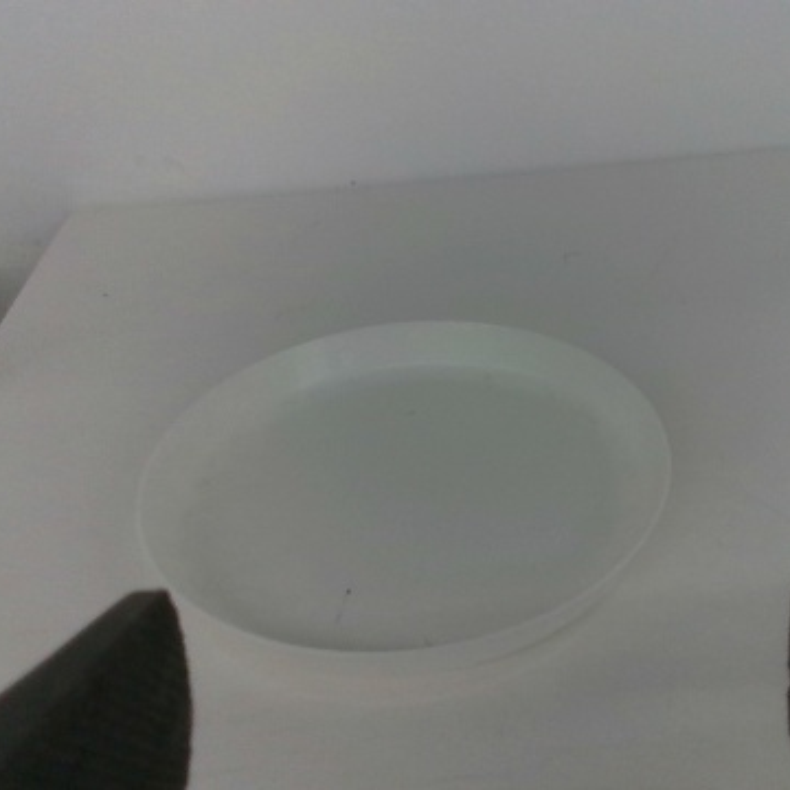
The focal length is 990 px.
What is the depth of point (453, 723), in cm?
28.0
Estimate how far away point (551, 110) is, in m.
0.607
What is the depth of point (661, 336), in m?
0.449
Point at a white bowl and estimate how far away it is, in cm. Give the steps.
Position in the image: (404, 486)
Endpoints: (139, 495), (663, 495)
Size in pixels = 663 - 139 = 524 px
Physical size ≈ 18.3 cm
Distance from the camera = focal length × physical size / size in pixels = 990 × 18.3 / 524 = 34.6 cm
